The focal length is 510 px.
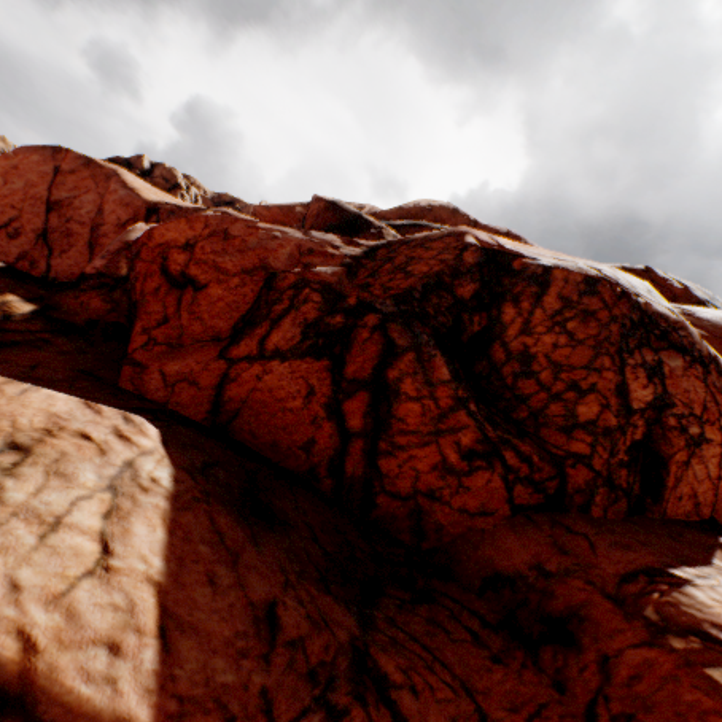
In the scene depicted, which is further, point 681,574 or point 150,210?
point 150,210

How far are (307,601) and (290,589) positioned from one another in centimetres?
31

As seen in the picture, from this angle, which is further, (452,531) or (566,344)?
(566,344)

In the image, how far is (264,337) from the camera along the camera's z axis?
12547 mm

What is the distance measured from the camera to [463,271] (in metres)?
13.1

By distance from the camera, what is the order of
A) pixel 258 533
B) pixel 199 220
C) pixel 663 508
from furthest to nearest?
pixel 199 220 → pixel 663 508 → pixel 258 533

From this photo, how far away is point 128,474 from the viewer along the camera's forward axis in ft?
21.0

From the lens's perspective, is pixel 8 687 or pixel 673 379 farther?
pixel 673 379

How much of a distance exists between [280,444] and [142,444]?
16.9ft

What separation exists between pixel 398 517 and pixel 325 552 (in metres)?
3.15

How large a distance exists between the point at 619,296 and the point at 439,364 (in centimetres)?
489

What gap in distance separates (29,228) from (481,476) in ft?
92.6

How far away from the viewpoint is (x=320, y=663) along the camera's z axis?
634 centimetres

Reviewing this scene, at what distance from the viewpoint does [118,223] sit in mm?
25650

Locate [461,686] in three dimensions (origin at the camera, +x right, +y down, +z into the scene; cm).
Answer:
(153, 495, 751)

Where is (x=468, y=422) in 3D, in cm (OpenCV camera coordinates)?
(232, 135, 1105)

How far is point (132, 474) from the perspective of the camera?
645cm

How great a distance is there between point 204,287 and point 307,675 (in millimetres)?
10657

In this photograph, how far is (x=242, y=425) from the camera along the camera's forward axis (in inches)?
480

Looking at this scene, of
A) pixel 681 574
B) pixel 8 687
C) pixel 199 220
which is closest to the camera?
pixel 8 687

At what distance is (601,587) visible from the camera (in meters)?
9.04

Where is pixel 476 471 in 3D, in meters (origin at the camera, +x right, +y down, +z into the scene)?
(2.47, 2.41, 10.94)

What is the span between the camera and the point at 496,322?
12808 mm
